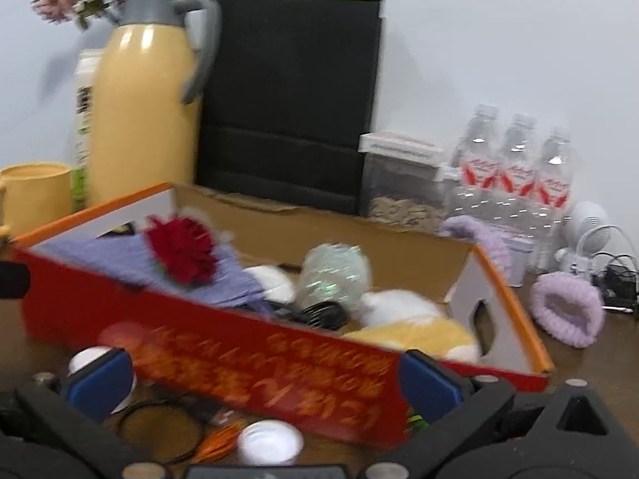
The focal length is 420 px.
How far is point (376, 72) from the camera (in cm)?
47.9
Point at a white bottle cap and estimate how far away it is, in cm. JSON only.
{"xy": [268, 442], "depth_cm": 19.9}
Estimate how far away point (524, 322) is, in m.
0.22
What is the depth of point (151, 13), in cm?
41.5
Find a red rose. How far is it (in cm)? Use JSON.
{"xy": [181, 243], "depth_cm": 26.5}
